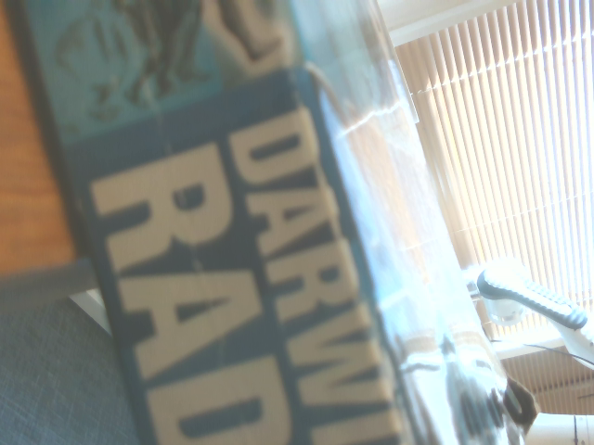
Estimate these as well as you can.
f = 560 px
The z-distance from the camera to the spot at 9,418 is 5 feet.
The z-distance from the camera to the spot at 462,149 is 5 feet.
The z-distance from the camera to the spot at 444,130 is 5 feet.
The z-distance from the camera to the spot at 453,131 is 5 feet.
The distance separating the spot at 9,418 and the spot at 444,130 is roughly 5 feet.
